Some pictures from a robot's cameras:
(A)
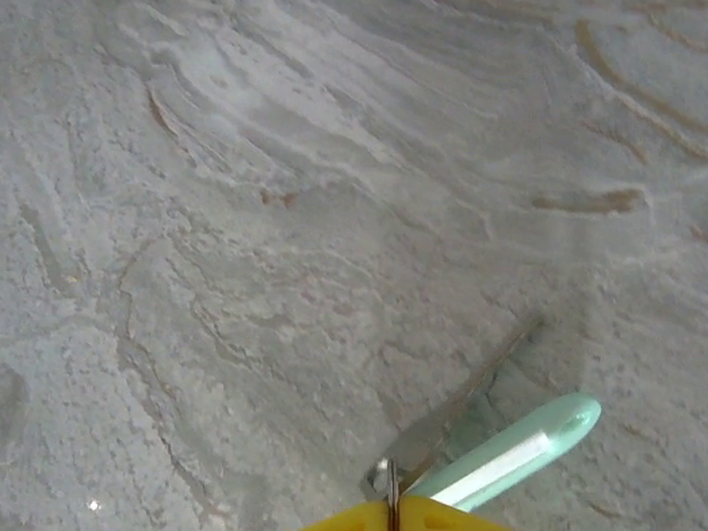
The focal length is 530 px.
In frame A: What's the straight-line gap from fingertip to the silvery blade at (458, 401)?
About 33 mm.
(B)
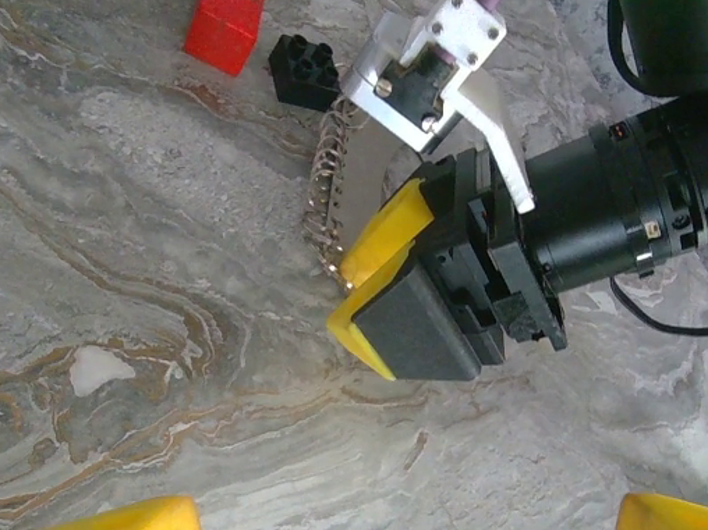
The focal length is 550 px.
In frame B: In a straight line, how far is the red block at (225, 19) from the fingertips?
About 266 mm from the red block at (225, 19).
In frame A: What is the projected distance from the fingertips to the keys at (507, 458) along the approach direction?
Approximately 11 mm.
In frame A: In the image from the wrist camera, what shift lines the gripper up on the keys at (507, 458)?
Shift it 22 mm right and 6 mm up.
